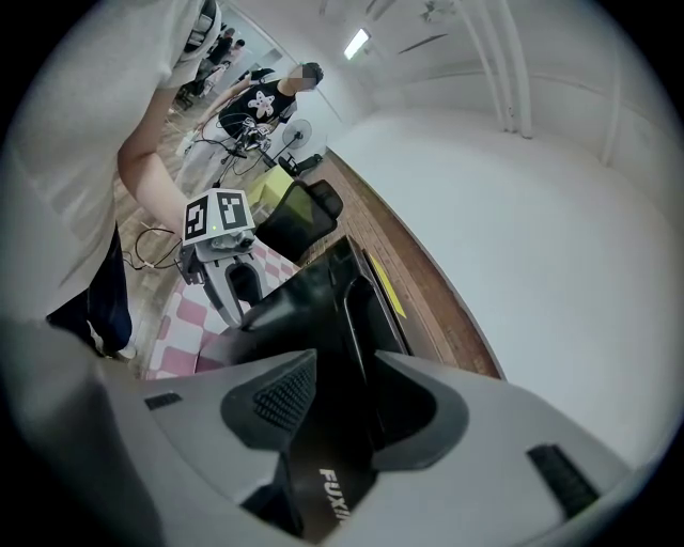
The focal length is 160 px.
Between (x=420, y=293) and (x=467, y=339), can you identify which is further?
(x=420, y=293)

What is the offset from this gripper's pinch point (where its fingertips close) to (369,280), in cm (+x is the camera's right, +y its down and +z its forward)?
(2.6, -4.6, 2.6)

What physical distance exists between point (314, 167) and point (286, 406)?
4.583 m

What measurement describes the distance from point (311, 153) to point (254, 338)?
498.3 centimetres

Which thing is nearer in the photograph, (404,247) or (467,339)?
(467,339)

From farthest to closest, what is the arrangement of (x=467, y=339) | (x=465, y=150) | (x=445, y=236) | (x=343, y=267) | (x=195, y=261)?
(x=465, y=150), (x=445, y=236), (x=467, y=339), (x=195, y=261), (x=343, y=267)

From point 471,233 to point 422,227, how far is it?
0.287 m

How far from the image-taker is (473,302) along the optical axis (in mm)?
568

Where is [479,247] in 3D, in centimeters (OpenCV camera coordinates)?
(64.6, -12.2, 64.7)

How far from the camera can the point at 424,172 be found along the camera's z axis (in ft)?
3.636

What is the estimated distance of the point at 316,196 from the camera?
124.2 cm

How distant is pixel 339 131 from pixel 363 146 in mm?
2568

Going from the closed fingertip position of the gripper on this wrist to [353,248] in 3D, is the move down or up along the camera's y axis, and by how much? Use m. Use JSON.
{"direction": "up", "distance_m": 0.075}

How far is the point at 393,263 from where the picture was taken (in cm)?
105.3

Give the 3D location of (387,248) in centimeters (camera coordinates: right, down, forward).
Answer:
(30.1, -17.4, 113.9)

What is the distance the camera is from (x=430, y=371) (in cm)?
7.1

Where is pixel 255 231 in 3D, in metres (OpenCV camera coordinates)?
(-0.713, -0.327, 1.167)

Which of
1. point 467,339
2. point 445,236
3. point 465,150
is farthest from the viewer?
point 465,150

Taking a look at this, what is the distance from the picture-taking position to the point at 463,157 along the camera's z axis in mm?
937

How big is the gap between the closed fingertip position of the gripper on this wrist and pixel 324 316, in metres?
0.031

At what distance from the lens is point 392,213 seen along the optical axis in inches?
46.08

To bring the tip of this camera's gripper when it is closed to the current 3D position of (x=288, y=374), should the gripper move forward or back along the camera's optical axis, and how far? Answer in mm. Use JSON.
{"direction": "back", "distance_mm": 33}

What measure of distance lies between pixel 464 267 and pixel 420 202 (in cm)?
57.2

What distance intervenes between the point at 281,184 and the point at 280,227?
46.3 centimetres

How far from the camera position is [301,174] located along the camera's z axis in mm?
3727

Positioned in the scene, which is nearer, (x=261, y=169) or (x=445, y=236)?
(x=445, y=236)

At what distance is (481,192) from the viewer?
2.446 feet
